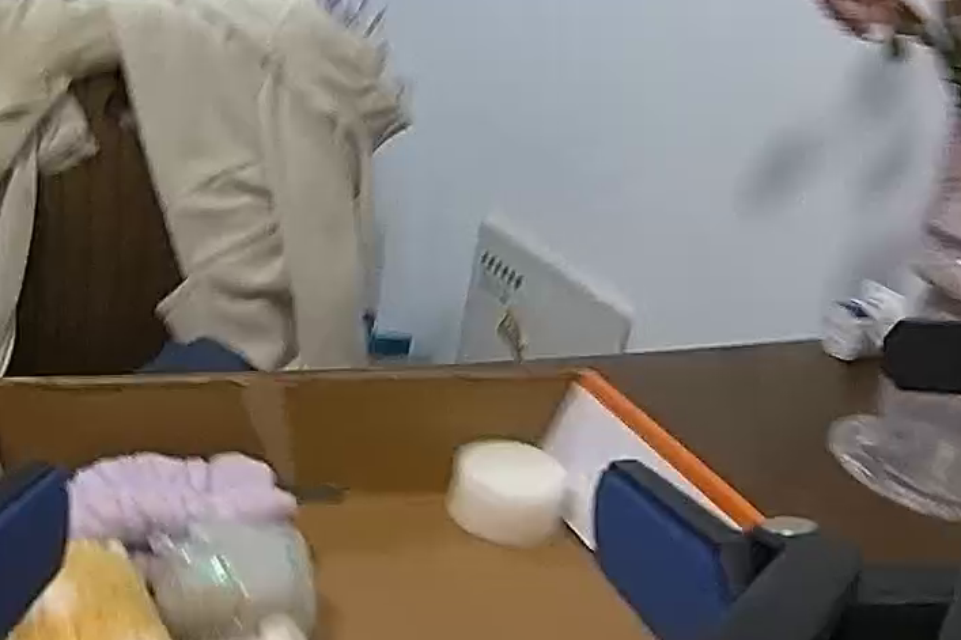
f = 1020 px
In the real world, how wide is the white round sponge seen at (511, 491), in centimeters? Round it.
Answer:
Something like 6cm.
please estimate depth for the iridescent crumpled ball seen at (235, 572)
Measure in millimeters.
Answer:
Approximately 373mm.
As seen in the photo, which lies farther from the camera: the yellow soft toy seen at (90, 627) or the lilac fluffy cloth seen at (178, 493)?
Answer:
That would be the lilac fluffy cloth.
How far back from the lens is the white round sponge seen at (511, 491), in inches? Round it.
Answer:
I'd estimate 20in.
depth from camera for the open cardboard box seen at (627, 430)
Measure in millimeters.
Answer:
The depth is 508mm.
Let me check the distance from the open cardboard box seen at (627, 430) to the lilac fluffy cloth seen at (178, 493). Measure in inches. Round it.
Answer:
My estimate is 9in.
